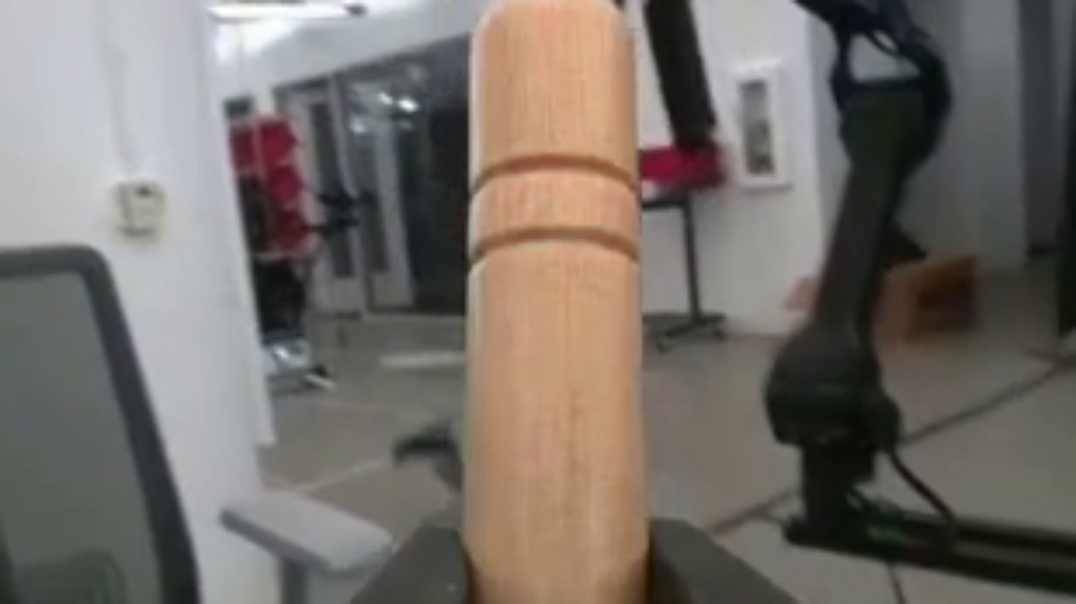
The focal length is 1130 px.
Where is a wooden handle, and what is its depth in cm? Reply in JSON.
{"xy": [560, 466], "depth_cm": 9.7}
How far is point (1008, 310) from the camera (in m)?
5.591
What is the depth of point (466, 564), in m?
0.099
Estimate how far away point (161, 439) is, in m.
1.471
